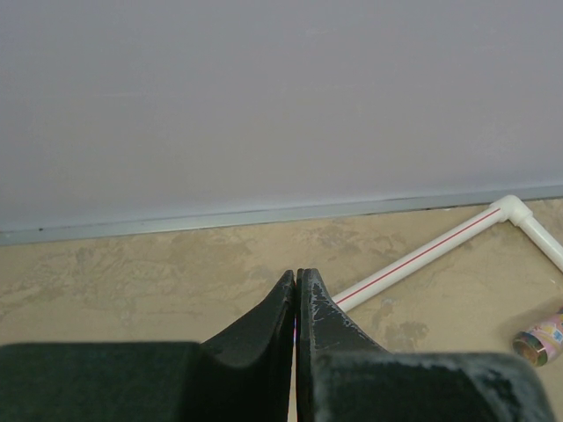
(1) Depth to the pink-capped cylinder at [558, 331], please. Answer in m. Reply in plain English.
Solution: From the lens, the pink-capped cylinder at [558, 331] is about 0.428 meters away.
(2) distance from camera to the floor-level pipe at [436, 255] (m)? Reply in plain English.
Solution: The distance between the camera and the floor-level pipe at [436, 255] comes out to 0.525 meters.
(3) Quick one: depth of the spot at pixel [266, 153] (m)? Reply in plain English.
Solution: In camera coordinates, the spot at pixel [266, 153] has a depth of 0.493 meters.
(4) Using depth, how far is the pink-capped cylinder at [558, 331] from the floor-level pipe at [436, 255] (m)? Reply in plain English.
Solution: From the pink-capped cylinder at [558, 331] to the floor-level pipe at [436, 255] it is 0.175 meters.
(5) Depth reading at the spot at pixel [487, 46] (m)? Reply in plain English.
Solution: From the lens, the spot at pixel [487, 46] is about 0.385 meters away.
(6) Going by depth from the camera, is the spot at pixel [397, 236] the nearer one relative to the spot at pixel [303, 294]?
Solution: nope
